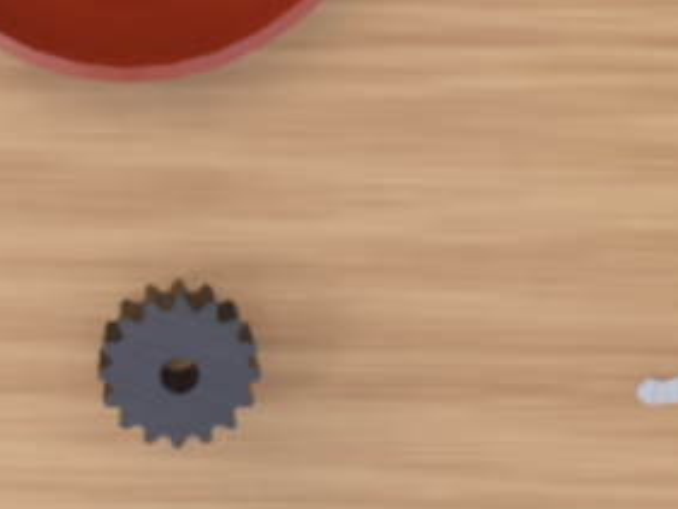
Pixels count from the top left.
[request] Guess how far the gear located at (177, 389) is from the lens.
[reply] 0.241 m
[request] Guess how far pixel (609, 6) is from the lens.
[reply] 0.253 m
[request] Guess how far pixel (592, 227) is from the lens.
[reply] 0.269 m
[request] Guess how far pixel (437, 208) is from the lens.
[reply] 0.258 m
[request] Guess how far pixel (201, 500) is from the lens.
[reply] 0.267 m
